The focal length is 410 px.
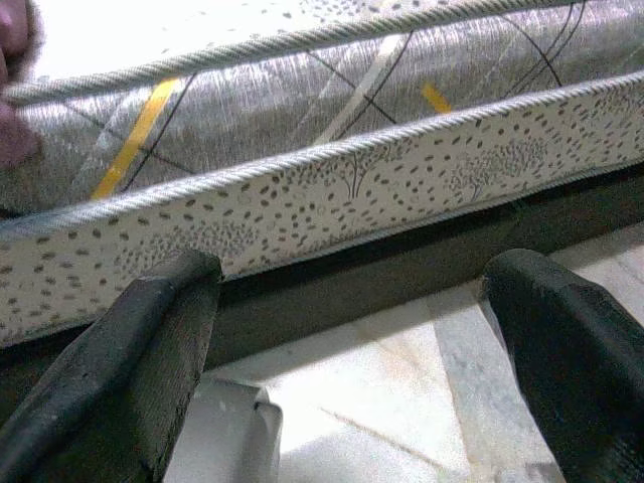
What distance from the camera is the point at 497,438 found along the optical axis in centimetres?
53.0

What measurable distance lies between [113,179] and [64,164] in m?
0.025

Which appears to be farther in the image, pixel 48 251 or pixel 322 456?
pixel 322 456

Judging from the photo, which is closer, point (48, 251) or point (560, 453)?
point (560, 453)

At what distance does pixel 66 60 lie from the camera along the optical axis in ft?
0.766

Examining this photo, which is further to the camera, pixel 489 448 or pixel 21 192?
pixel 489 448

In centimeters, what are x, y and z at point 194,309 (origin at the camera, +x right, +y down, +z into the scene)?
(-2.6, 1.4, 8.3)

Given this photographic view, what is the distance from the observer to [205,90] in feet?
0.781

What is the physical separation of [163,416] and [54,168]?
21.3cm

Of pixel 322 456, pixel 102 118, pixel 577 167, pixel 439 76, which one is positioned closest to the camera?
pixel 102 118

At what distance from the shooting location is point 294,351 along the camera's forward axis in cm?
57.8

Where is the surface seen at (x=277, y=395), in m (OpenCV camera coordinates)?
(-0.061, 0.209, 0.544)

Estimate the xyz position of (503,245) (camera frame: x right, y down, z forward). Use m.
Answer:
(0.246, 0.009, 0.559)

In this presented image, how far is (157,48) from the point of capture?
245 mm

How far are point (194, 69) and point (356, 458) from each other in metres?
0.475

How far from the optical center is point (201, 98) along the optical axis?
0.238 metres

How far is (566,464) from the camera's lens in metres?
0.072

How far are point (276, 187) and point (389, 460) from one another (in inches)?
15.72

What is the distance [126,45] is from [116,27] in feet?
0.071

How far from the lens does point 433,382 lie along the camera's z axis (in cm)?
56.4

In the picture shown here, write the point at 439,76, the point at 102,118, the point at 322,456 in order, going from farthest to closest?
the point at 322,456 > the point at 439,76 > the point at 102,118

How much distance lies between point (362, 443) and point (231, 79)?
1.511 ft

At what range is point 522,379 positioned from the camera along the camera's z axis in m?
0.087
